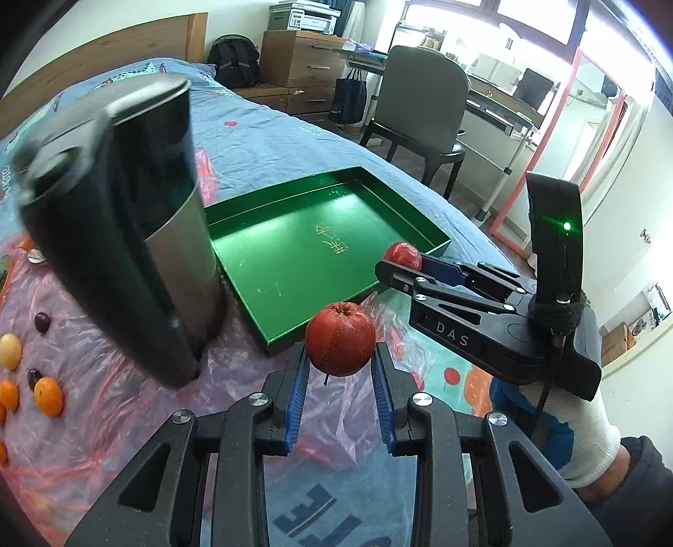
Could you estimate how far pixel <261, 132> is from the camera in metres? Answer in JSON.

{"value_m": 0.553}

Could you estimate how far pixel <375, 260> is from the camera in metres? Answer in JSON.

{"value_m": 0.342}

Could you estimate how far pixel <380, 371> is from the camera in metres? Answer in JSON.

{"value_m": 0.097}

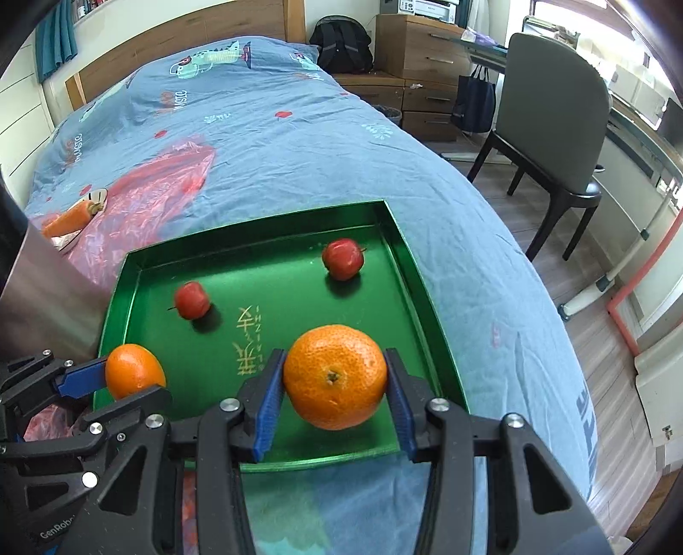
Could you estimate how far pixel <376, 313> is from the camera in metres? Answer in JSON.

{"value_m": 0.216}

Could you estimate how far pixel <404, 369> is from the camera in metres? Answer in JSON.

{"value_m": 0.098}

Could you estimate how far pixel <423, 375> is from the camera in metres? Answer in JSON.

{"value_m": 0.183}

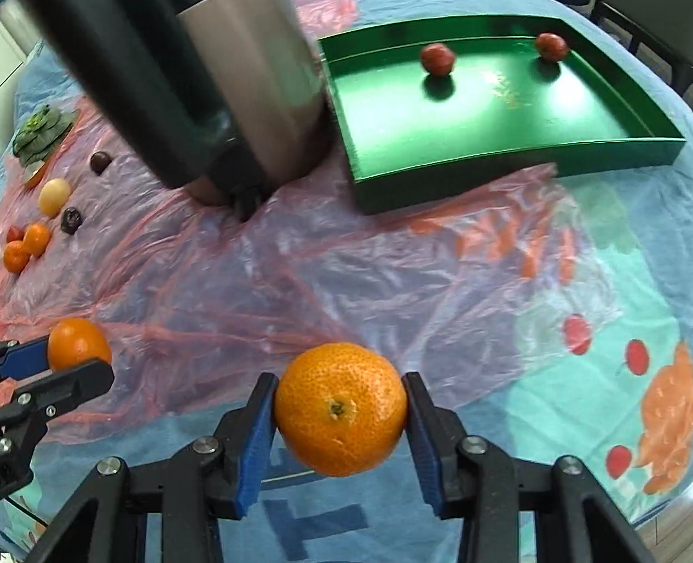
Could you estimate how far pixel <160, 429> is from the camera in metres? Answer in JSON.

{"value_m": 0.183}

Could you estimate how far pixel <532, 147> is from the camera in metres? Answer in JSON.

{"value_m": 0.174}

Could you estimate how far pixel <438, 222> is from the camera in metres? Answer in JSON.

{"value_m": 0.182}

